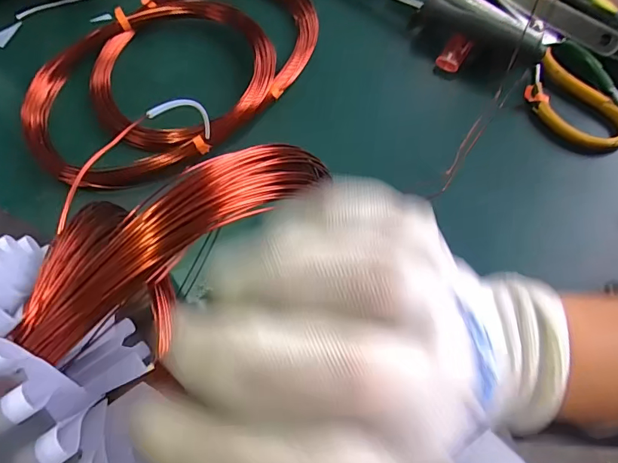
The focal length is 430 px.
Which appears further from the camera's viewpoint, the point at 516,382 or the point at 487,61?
the point at 487,61

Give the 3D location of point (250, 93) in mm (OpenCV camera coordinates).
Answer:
(-47, -110, 338)

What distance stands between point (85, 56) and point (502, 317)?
38.0 centimetres

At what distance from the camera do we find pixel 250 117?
33.9 centimetres

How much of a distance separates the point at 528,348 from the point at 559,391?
0.020 m

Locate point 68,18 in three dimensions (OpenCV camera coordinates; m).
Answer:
(-0.228, -0.203, 0.404)

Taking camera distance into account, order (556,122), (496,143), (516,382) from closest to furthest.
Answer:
1. (516,382)
2. (556,122)
3. (496,143)

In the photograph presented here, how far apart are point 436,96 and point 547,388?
262 millimetres

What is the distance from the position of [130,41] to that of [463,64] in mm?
292

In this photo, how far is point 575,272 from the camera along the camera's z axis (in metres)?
0.323

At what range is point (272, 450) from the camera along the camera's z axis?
9.3 centimetres

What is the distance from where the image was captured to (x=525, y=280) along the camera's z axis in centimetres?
17.8

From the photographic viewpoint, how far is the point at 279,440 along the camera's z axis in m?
0.094

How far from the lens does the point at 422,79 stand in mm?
364

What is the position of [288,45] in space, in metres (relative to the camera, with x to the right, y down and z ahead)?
(-0.018, -0.166, 0.377)

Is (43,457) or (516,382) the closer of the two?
(43,457)

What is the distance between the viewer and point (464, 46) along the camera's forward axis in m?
0.360

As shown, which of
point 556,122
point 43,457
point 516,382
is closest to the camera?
point 43,457

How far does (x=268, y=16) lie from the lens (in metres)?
0.393

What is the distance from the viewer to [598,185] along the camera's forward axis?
330 mm

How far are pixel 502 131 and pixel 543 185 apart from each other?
0.057m

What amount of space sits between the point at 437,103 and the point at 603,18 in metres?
0.149

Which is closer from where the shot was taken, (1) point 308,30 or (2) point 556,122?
(2) point 556,122
